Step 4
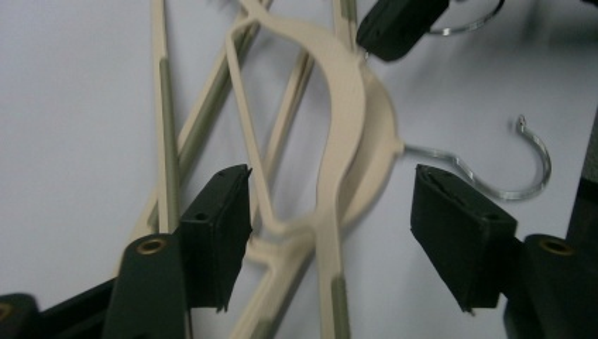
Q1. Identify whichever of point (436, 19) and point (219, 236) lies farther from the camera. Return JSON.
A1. {"value": "point (436, 19)"}

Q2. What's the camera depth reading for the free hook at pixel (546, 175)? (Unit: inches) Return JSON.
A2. {"value_in": 6.3}

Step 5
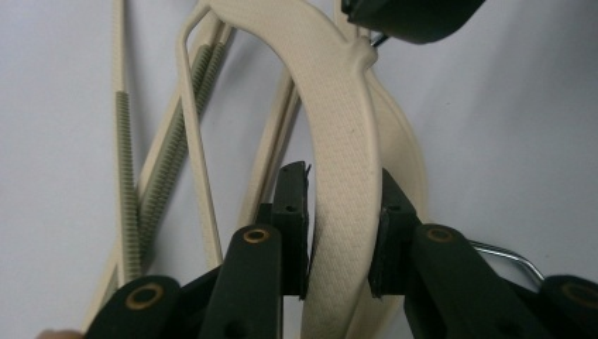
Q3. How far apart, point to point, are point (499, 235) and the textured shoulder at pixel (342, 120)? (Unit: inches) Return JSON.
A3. {"value_in": 3.2}

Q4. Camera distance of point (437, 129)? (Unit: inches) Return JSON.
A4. {"value_in": 5.0}

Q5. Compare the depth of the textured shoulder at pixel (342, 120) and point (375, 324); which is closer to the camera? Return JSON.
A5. {"value": "textured shoulder at pixel (342, 120)"}

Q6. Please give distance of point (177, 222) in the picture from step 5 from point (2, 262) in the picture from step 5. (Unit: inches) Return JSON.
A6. {"value_in": 4.3}

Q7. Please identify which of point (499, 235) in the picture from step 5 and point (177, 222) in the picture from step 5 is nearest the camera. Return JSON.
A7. {"value": "point (499, 235) in the picture from step 5"}

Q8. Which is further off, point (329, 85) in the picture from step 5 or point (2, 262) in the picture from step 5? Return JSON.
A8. {"value": "point (2, 262) in the picture from step 5"}

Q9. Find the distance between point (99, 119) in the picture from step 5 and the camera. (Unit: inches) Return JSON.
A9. {"value_in": 7.1}

